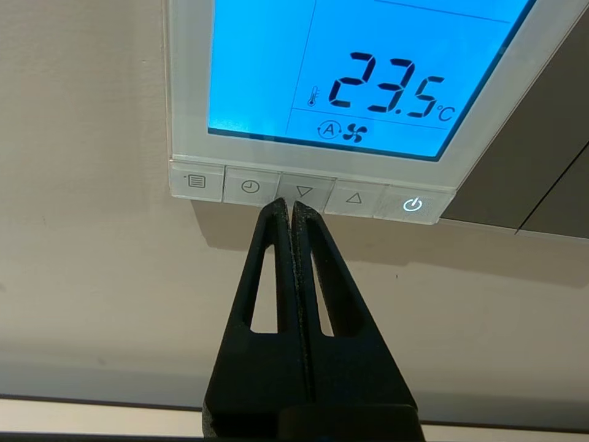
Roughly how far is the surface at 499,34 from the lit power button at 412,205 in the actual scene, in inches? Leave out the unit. 2.0
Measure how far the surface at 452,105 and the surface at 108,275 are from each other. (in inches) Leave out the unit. 6.2
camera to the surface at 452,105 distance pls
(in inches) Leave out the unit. 4.2
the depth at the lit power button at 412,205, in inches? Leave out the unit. 5.1
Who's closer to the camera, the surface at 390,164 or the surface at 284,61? surface at 284,61
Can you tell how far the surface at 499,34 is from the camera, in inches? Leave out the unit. 3.7
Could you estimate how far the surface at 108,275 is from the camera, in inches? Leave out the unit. 7.1
